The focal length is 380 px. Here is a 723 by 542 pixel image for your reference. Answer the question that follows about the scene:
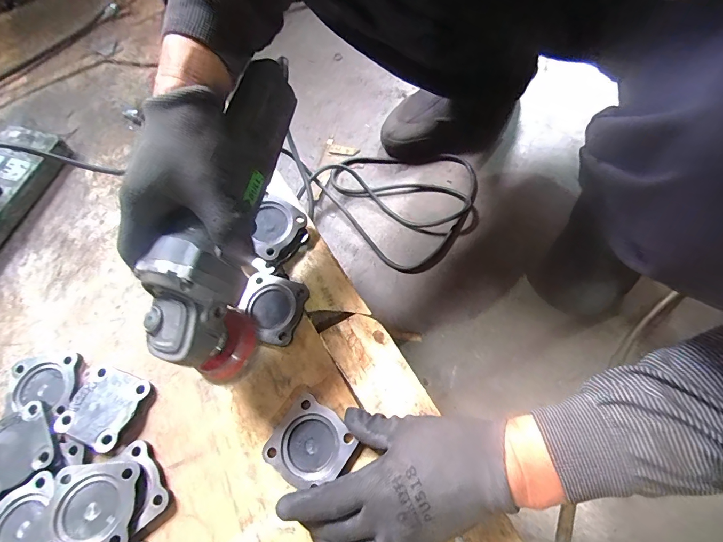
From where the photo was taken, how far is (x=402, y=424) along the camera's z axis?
30.3 cm

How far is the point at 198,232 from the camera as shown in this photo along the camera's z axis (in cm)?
28.3

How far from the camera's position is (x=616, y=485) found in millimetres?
244

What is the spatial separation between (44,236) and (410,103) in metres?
0.540

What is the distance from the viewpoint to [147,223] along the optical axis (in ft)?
0.912

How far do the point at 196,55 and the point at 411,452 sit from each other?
1.072 feet

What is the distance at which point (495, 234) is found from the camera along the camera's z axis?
0.549 metres

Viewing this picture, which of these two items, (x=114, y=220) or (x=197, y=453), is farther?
(x=114, y=220)

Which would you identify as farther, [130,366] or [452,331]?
[452,331]

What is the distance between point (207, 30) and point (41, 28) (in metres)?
0.533

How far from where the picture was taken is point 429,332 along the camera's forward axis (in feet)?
1.608

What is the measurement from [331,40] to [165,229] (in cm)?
60.4

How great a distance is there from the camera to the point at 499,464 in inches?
10.19

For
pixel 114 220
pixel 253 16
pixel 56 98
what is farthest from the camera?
pixel 56 98

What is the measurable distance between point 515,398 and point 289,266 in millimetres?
311

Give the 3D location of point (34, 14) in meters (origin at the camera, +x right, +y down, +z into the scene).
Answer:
(-0.525, -0.413, 0.606)

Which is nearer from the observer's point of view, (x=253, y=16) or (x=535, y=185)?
(x=253, y=16)

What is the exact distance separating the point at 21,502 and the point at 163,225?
0.289m

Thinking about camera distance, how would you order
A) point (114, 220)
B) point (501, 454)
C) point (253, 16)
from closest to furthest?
point (501, 454)
point (253, 16)
point (114, 220)

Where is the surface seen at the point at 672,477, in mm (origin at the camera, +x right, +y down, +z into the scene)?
(191, 127, 232)

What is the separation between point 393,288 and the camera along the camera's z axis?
0.519m

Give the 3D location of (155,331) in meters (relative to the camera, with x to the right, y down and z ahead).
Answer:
(-0.156, 0.046, 0.287)

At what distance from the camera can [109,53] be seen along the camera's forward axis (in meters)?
0.577
